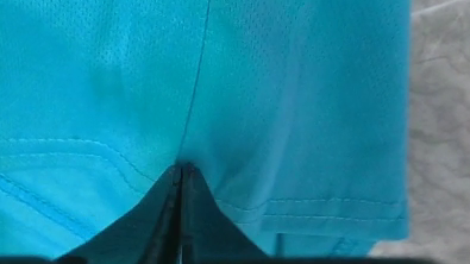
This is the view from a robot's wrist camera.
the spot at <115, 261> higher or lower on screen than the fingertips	lower
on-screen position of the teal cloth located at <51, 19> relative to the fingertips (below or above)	above
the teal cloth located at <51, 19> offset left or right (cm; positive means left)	4
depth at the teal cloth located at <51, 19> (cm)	13
